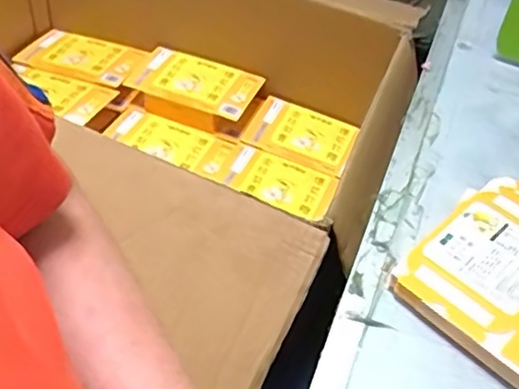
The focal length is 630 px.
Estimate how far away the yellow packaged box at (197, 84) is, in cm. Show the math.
Opposite edges: (134, 71), (247, 108)
Real size ≈ 16.9 cm
Size in pixels = √((247 − 134)² + (108 − 71)²) = 119 px
Depth = focal length × real size / size in pixels = 630 × 16.9 / 119 = 89.5 cm
